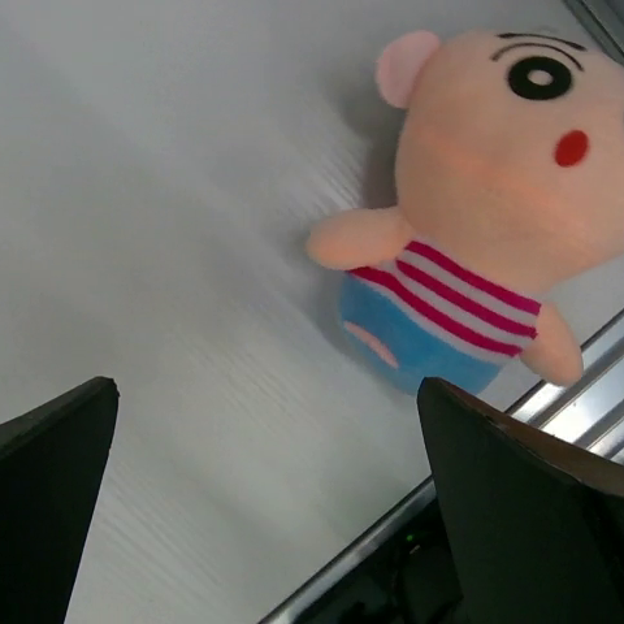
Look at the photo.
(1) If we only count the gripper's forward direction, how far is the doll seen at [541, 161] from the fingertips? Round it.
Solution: 8 centimeters.
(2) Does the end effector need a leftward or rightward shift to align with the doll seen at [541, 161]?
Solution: Right.
